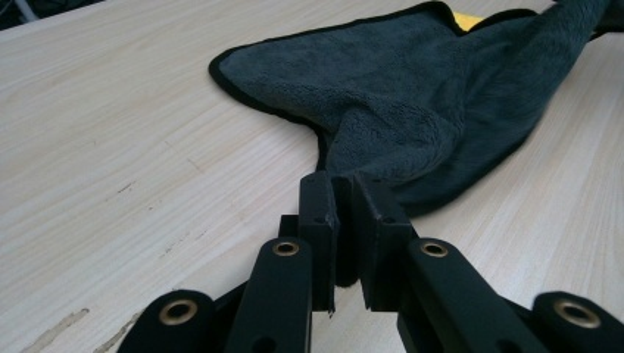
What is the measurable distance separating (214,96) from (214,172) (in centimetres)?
8.5

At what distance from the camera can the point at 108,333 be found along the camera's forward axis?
0.527ft

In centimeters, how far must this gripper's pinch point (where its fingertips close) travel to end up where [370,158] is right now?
11.9

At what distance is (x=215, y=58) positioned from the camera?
0.305 metres

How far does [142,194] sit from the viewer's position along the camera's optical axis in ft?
0.695

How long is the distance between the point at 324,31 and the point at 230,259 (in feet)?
0.889

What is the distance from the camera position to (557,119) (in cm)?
29.0

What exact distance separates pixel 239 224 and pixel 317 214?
129 millimetres

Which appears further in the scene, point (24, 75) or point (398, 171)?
point (24, 75)

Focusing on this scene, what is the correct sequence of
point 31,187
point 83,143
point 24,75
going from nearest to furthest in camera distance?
point 31,187 → point 83,143 → point 24,75

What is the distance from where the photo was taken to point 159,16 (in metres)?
0.353

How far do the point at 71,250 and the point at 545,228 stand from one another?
303 mm

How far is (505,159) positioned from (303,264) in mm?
245

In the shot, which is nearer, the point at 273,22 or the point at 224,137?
the point at 224,137

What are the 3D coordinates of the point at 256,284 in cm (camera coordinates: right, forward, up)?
(-1.1, 6.4, -2.2)

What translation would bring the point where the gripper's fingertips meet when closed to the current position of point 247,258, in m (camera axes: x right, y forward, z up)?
(-0.048, 0.077, -0.041)

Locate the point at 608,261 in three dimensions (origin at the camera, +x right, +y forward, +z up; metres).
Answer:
(0.192, 0.206, -0.055)

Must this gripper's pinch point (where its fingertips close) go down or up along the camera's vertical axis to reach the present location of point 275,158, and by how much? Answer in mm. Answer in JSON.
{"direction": "up", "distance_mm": 21}

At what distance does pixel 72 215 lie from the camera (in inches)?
7.86

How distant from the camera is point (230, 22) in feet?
1.164

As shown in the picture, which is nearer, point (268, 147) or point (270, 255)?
point (270, 255)

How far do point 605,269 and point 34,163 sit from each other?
38.7 cm

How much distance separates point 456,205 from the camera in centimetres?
22.5

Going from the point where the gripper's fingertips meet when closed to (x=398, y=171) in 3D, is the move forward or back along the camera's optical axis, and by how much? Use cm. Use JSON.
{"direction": "forward", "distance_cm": 10.3}

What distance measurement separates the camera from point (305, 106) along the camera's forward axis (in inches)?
9.92

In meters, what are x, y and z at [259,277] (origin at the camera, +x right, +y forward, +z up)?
(-0.011, 0.066, -0.021)

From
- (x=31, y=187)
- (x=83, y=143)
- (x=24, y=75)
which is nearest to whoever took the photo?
(x=31, y=187)
